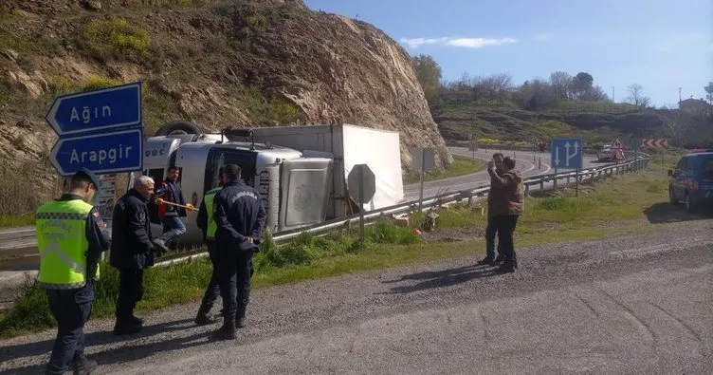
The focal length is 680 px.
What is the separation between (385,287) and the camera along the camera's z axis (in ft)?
29.9

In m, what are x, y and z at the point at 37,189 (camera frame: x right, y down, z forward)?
(-10.82, 0.06, 23.19)

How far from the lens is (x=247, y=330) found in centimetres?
717

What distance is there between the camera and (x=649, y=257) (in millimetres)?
10805

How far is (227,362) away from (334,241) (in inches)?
244

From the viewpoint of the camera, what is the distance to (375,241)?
1303 cm

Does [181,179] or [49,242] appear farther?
[181,179]

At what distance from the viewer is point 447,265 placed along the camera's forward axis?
35.1 feet

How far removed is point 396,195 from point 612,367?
429 inches

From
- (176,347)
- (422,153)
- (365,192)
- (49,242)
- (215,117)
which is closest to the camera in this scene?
(49,242)

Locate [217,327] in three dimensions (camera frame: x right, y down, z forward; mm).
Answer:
(-1498, 1504, 7379)

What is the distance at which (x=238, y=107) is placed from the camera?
34438 mm

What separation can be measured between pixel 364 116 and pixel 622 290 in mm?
32563

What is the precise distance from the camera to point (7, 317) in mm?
7590

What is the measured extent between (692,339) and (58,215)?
5.85m

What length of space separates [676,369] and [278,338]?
364 cm

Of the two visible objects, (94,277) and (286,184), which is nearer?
(94,277)

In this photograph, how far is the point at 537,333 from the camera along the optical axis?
6.79 m

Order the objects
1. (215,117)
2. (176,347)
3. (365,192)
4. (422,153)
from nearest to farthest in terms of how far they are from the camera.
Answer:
1. (176,347)
2. (365,192)
3. (422,153)
4. (215,117)

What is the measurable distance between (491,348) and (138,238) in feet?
12.4

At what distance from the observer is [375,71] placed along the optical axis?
44094 mm

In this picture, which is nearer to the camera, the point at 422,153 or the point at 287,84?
the point at 422,153

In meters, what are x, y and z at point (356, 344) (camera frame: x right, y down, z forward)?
(0.00, 1.50, 6.56)
